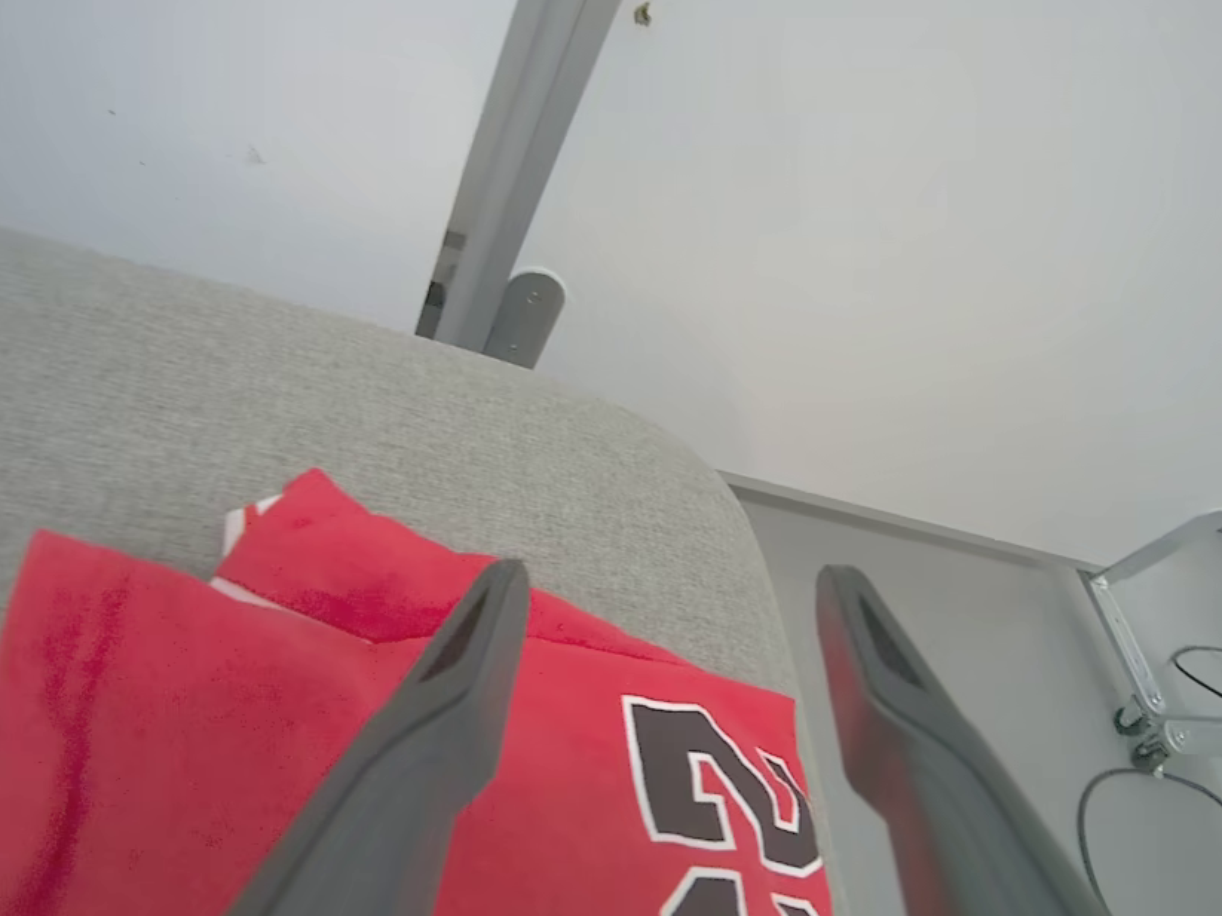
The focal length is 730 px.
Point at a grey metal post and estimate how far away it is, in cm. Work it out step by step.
Position in the image: (521, 146)
Endpoints: (484, 107), (564, 139)
Span in pixels = √((564 - 484)² + (139 - 107)²) = 86 px
Real span ≈ 5.0 cm
Depth = focal length · real span / span in pixels = 730 · 5.0 / 86 = 42.4 cm
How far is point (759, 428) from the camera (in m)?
0.697
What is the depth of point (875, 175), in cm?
51.2
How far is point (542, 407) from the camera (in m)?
0.329
